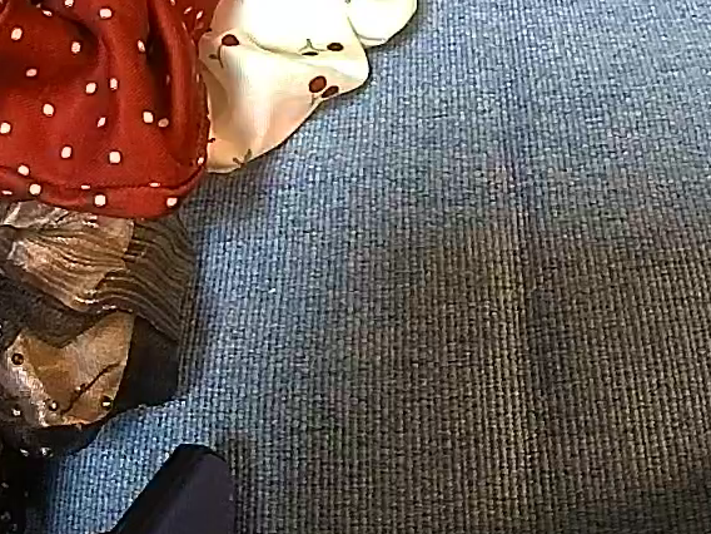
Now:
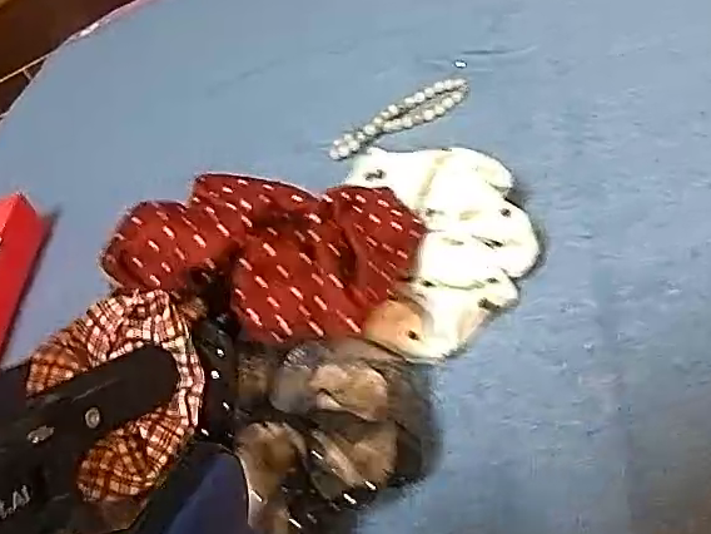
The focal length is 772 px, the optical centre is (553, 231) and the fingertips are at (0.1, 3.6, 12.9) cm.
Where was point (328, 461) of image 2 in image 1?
[9, 384]
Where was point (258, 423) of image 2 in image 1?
out of view
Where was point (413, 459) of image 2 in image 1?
[162, 371]
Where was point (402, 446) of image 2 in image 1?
[142, 353]
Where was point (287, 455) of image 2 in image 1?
out of view
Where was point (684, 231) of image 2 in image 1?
[643, 27]
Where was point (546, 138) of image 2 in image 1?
out of view
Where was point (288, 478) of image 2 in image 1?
out of view
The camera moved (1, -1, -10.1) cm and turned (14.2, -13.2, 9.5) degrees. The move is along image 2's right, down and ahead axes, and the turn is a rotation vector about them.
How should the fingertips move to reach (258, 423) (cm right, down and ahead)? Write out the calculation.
In image 1: out of view, so can't triangulate
Depth by eye ≈ 20.7 cm
Right of the camera ≈ -8.5 cm
Down from the camera ≈ 5.5 cm
Offset = (right, down, depth) - fingertips = (-8.5, 5.5, 20.7) - (0.1, 3.6, 12.9) = (-8.6, 1.9, 7.8) cm
Between the fingers? no
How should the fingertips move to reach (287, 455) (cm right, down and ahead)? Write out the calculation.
In image 1: out of view, so can't triangulate
Depth by eye ≈ 20.0 cm
Right of the camera ≈ -7.4 cm
Down from the camera ≈ 6.2 cm
Offset = (right, down, depth) - fingertips = (-7.4, 6.2, 20.0) - (0.1, 3.6, 12.9) = (-7.5, 2.6, 7.1) cm
Between the fingers? no
